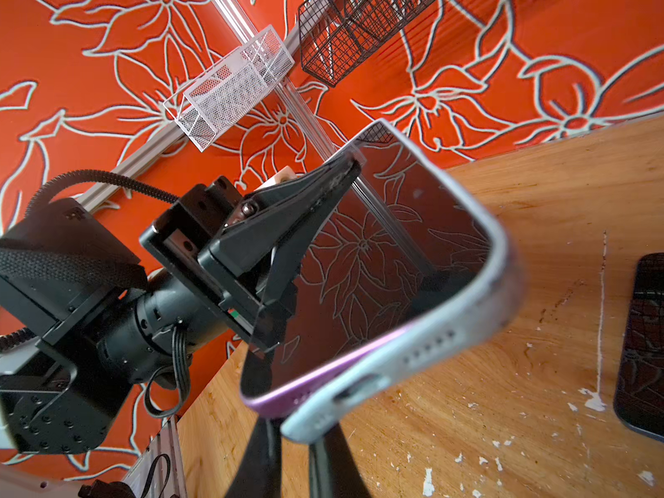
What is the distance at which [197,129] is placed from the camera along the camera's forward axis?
0.576 m

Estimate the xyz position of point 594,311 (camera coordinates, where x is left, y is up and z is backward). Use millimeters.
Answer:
(-229, -51, -280)

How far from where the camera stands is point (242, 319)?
5.80 inches

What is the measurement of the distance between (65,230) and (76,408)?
105 millimetres

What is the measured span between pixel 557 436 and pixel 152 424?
27.33 inches

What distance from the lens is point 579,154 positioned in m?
0.421

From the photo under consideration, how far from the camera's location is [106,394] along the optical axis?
17.0 centimetres

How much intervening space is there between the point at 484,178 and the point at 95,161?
0.739 meters

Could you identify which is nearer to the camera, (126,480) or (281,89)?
(126,480)

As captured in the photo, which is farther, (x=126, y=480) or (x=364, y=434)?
(x=126, y=480)

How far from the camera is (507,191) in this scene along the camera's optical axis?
0.454 metres

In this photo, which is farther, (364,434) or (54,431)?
(364,434)

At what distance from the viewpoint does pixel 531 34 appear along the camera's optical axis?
0.427 meters

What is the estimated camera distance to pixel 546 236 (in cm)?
36.3

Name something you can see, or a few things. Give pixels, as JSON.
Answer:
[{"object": "phone", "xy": [382, 258]}]

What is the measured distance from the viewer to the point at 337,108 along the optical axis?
0.712 meters

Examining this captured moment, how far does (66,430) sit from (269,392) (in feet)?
0.665

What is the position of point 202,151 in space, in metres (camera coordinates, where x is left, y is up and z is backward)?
(0.294, 0.207, -0.592)
